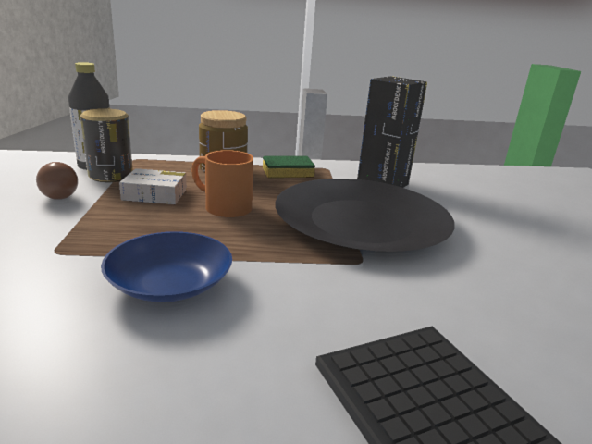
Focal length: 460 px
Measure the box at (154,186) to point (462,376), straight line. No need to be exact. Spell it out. fifty-one centimetres
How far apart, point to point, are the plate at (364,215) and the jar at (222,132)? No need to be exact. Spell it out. twenty-nine centimetres
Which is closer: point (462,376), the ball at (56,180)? point (462,376)
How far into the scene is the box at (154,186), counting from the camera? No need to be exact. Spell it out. seventy centimetres
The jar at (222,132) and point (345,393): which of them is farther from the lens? the jar at (222,132)
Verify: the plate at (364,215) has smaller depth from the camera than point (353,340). no
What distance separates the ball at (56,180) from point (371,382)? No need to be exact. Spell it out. fifty-four centimetres
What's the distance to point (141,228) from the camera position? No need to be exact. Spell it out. sixty-three centimetres
